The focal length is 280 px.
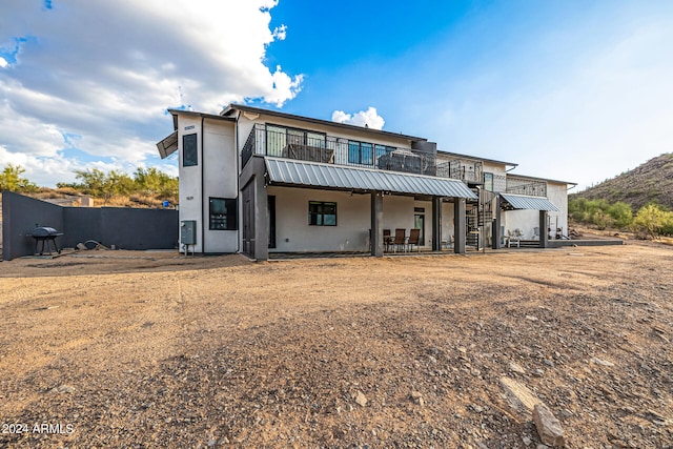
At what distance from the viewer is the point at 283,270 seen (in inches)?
325

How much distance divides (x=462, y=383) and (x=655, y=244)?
29709 mm

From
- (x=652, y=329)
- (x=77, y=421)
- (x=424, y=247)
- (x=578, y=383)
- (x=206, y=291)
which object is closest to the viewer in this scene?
(x=77, y=421)

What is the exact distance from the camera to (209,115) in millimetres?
12867

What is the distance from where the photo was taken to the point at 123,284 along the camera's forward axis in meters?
6.36

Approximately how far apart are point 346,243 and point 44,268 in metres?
11.4

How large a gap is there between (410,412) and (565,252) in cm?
1735

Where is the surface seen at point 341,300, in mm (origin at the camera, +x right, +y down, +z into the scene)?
(84, 1343, 4977)

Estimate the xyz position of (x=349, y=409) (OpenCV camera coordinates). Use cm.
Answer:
(10, 145, 220)

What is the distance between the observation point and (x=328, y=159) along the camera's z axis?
12164 millimetres

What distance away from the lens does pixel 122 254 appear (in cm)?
1290

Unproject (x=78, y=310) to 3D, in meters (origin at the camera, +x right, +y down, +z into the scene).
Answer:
(-4.04, 1.35, 4.39)

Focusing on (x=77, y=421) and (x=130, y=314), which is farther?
(x=130, y=314)

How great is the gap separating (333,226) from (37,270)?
1075cm

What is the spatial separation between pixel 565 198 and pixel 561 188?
1.07 m

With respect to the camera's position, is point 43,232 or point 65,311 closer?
point 65,311

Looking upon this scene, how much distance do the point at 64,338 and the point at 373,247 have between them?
32.5 ft

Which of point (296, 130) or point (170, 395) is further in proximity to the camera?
point (296, 130)

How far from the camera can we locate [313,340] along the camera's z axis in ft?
10.7

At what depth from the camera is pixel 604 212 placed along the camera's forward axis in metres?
31.8

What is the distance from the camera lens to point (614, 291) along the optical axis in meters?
5.82

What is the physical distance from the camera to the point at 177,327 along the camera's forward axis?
3.71 metres

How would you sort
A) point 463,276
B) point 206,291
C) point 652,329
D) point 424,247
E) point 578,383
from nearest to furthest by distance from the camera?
point 578,383 < point 652,329 < point 206,291 < point 463,276 < point 424,247
